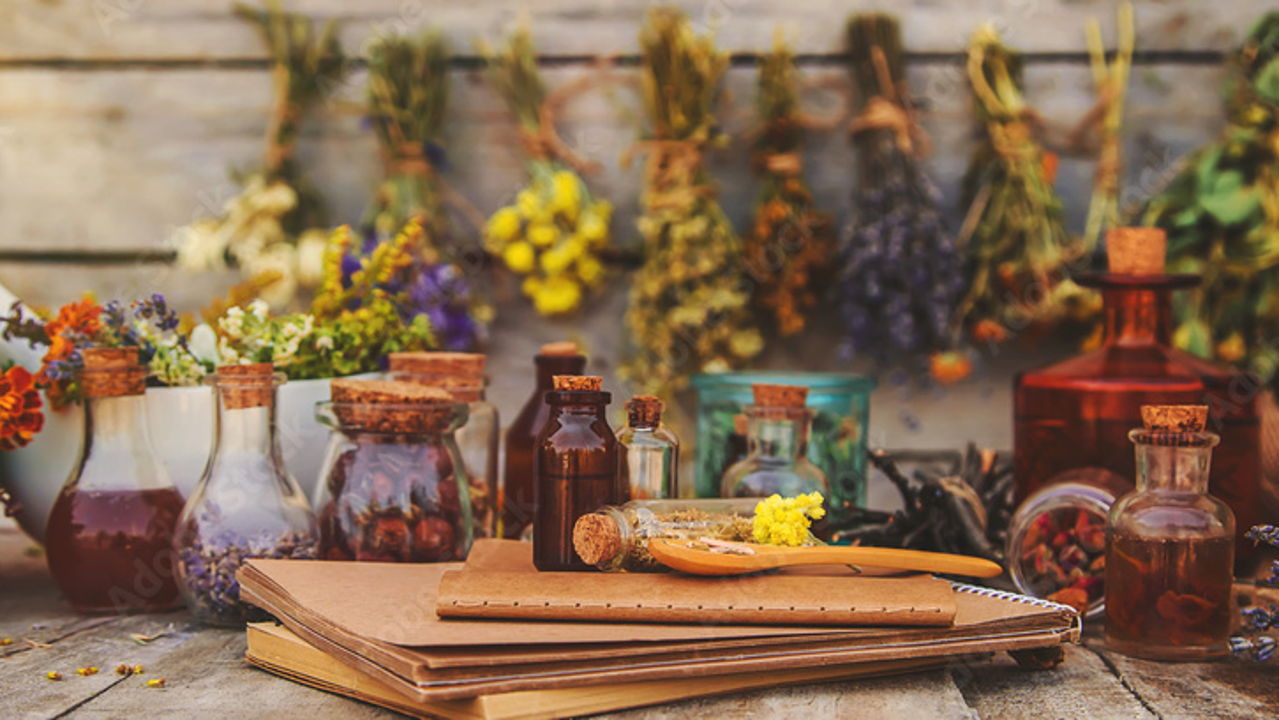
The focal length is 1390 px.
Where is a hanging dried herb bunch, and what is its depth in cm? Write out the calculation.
Location: (893, 214)
Edges: (875, 13), (904, 362)
Apparent size = √((904 − 875)² + (362 − 13)²) = 350 px
True size ≈ 20.1 cm
Distance from the camera = focal length × true size / apparent size = 1390 × 20.1 / 350 = 79.8 cm
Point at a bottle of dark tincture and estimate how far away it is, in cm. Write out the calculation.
Location: (117, 500)
Edges: (113, 348), (117, 609)
Apparent size = √((117 − 113)² + (609 − 348)²) = 261 px
True size ≈ 9.6 cm
Distance from the camera = focal length × true size / apparent size = 1390 × 9.6 / 261 = 51.1 cm
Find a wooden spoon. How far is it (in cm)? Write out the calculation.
Location: (814, 558)
Edges: (648, 551), (1001, 565)
Apparent size = √((1001 − 648)² + (565 − 551)²) = 353 px
True size ≈ 11.1 cm
Distance from the camera = focal length × true size / apparent size = 1390 × 11.1 / 353 = 43.7 cm
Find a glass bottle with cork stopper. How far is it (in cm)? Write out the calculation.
Location: (1124, 383)
Edges: (1103, 521), (1163, 232)
Apparent size = √((1163 − 1103)² + (521 − 232)²) = 295 px
True size ≈ 11.8 cm
Distance from the camera = focal length × true size / apparent size = 1390 × 11.8 / 295 = 55.6 cm
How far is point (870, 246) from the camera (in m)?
0.782
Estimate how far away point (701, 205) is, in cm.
81.2
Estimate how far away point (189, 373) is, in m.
0.554
